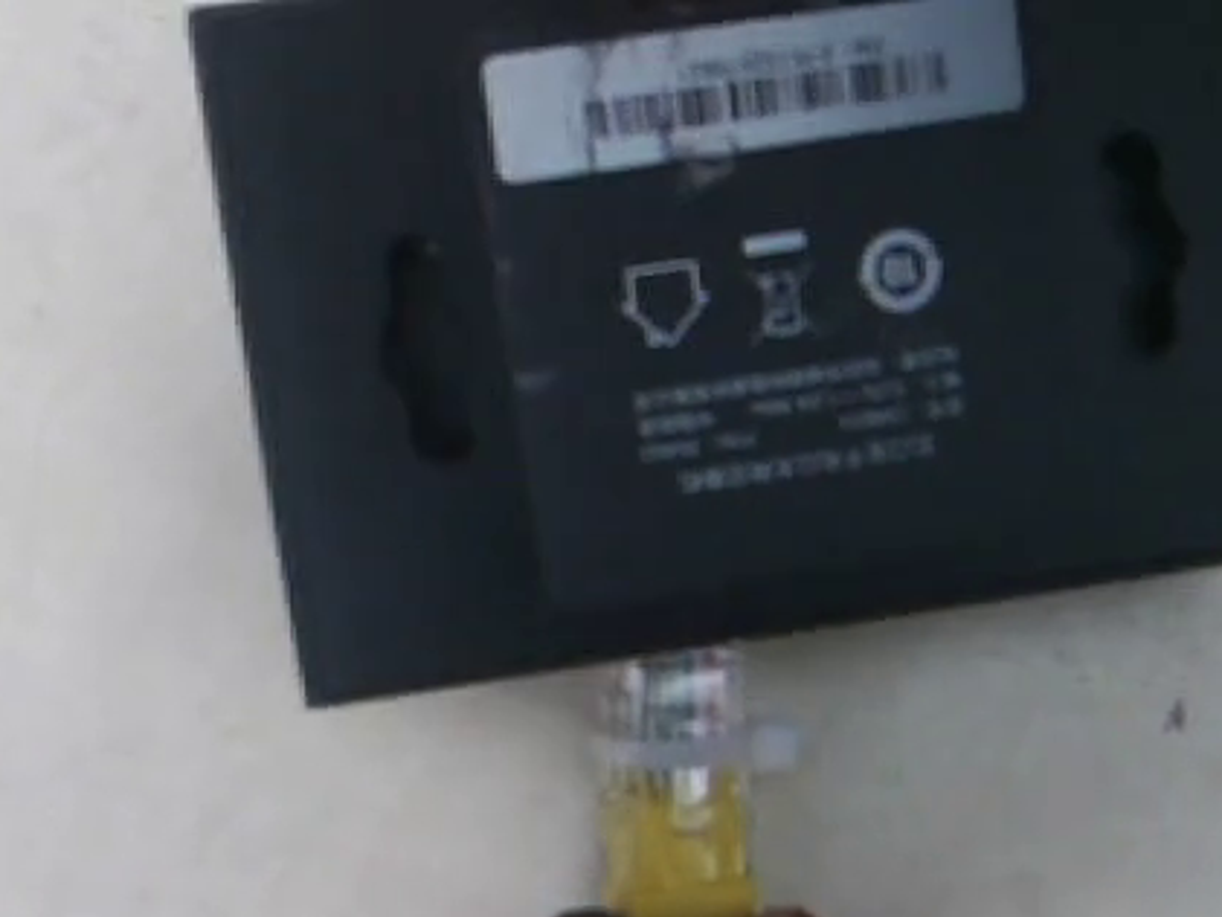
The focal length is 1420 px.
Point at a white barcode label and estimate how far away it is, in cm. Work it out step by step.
Location: (860, 71)
Edges: (491, 122), (1020, 48)
Apparent size = √((1020 − 491)² + (122 − 48)²) = 534 px
Real size ≈ 3.8 cm
Depth = focal length × real size ÷ apparent size = 1420 × 3.8 ÷ 534 = 10.1 cm
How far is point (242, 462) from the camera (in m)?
0.13
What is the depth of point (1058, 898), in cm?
13.1
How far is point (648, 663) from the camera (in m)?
0.12
